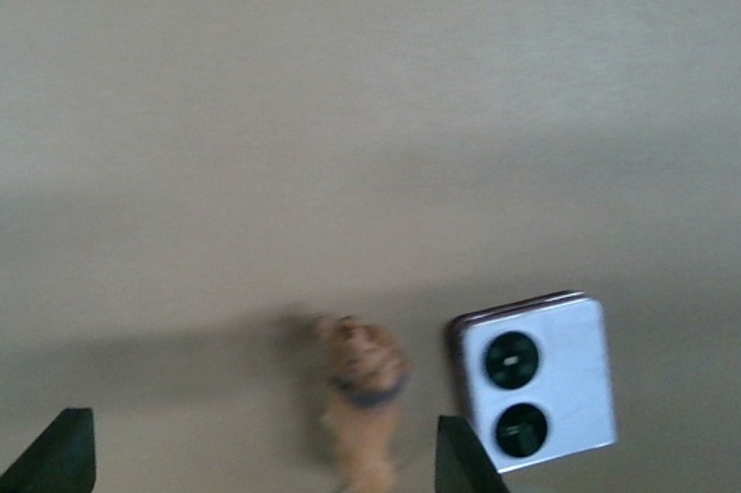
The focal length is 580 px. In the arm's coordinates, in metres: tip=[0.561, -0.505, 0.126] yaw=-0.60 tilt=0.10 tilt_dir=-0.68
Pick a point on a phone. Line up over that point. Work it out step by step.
Phone: at (534, 376)
Where the gripper would land: (257, 329)
Error right in the image: about 0.140 m
Error up in the image: about -0.028 m
Image right, in the arm's axes = (cos(yaw), sin(yaw)) = (cos(-0.60), sin(-0.60)) = (0.825, -0.565)
Image up, in the arm's axes = (-sin(yaw), cos(yaw)) = (0.565, 0.825)
Move = error right * image right + error up * image up = 0.140 * (0.825, -0.565) + (-0.028) * (0.565, 0.825) = (0.100, -0.102) m
New position = tip + move = (0.561, -0.505) + (0.100, -0.102) = (0.661, -0.607) m
Length of the move = sqrt(0.100^2 + (-0.102)^2) = 0.143 m
Lined up before the move (within 0.02 m)? 0.143 >= 0.02, so no
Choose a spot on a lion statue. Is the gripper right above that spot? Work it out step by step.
Lion statue: at (360, 411)
Where the gripper would land: (257, 329)
Error right in the image: about 0.043 m
Error up in the image: about -0.025 m
Image right, in the arm's axes = (cos(yaw), sin(yaw)) = (cos(-0.60), sin(-0.60)) = (0.825, -0.565)
Image up, in the arm's axes = (-sin(yaw), cos(yaw)) = (0.565, 0.825)
Move = error right * image right + error up * image up = 0.043 * (0.825, -0.565) + (-0.025) * (0.565, 0.825) = (0.021, -0.045) m
New position = tip + move = (0.561, -0.505) + (0.021, -0.045) = (0.582, -0.550) m
Length of the move = sqrt(0.021^2 + (-0.045)^2) = 0.050 m
Lined up (within 0.02 m)? 0.050 >= 0.02, so no
